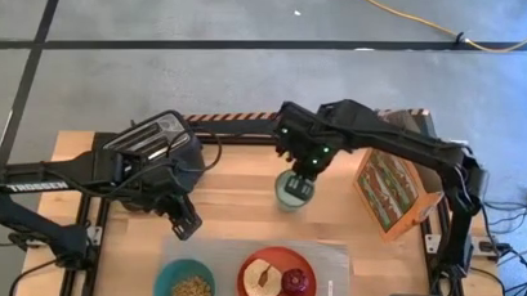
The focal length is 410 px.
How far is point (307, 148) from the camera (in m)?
0.811
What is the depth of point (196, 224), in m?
0.772
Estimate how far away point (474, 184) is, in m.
0.709
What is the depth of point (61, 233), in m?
0.889
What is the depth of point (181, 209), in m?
0.810
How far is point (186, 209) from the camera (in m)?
0.783
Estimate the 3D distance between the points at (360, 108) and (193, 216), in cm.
35.7
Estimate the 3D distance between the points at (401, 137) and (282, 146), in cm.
23.8
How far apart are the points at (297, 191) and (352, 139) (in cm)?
17.5
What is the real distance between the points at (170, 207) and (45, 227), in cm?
27.6
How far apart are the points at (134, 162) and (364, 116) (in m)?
0.394
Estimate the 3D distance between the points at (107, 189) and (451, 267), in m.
0.750
